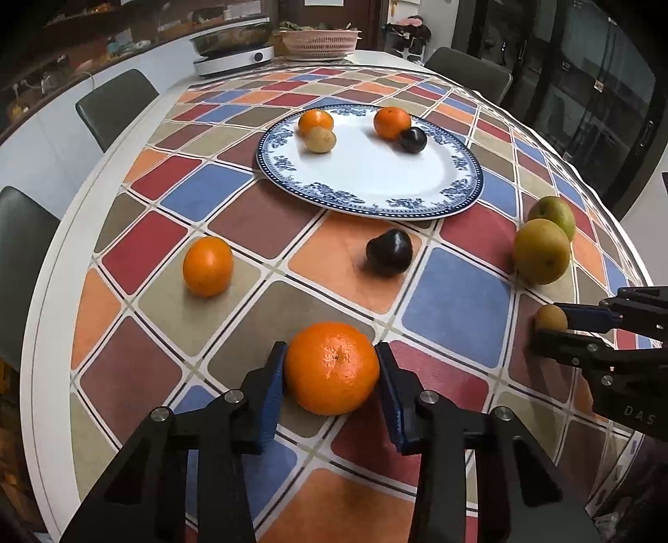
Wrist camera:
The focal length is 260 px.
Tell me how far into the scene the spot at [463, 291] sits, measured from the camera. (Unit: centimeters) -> 15.0 centimetres
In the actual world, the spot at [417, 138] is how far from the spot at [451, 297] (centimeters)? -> 16.7 centimetres
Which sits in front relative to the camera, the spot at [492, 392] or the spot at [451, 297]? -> the spot at [492, 392]
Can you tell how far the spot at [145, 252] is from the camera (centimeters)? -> 16.1 centimetres
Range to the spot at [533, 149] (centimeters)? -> 31.0 centimetres
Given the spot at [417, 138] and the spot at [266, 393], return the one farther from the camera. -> the spot at [417, 138]
